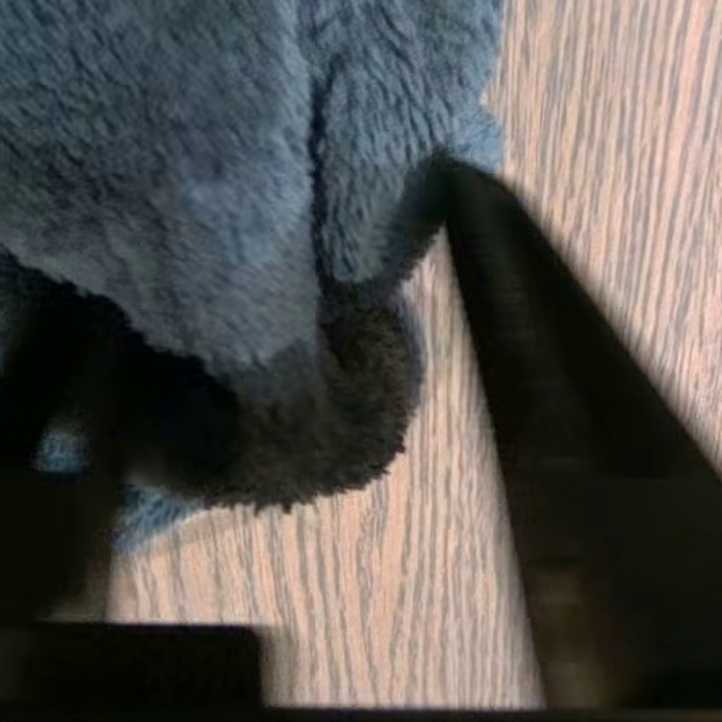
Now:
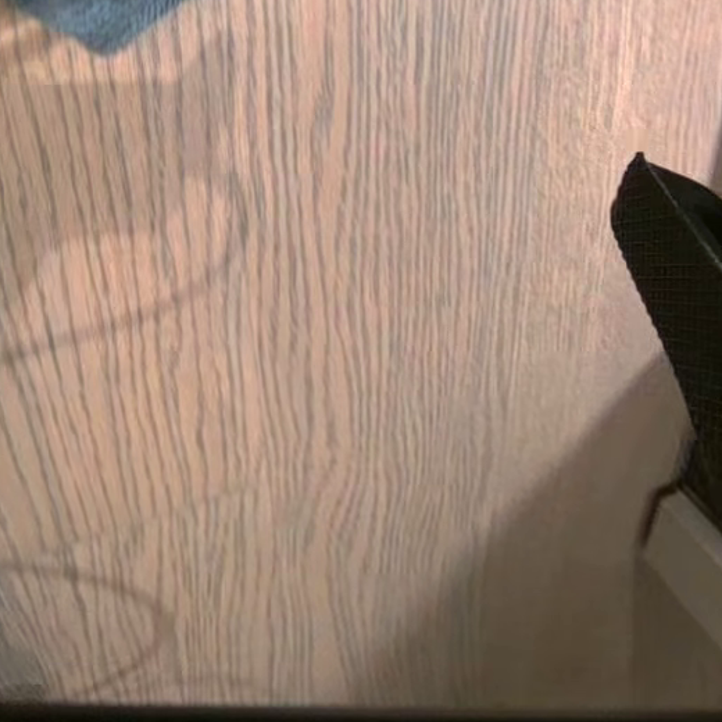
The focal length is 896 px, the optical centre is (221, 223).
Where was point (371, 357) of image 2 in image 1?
out of view
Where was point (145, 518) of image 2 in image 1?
out of view
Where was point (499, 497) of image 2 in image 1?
out of view
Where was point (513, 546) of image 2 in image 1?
out of view
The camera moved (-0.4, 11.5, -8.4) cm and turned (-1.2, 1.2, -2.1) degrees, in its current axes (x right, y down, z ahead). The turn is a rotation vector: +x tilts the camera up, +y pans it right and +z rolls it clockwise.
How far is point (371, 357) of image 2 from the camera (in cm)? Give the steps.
Same point in image 1: out of view, so can't triangulate
Depth ~ 38.9 cm
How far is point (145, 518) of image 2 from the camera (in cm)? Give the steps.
Same point in image 1: out of view, so can't triangulate
Depth ~ 39.6 cm
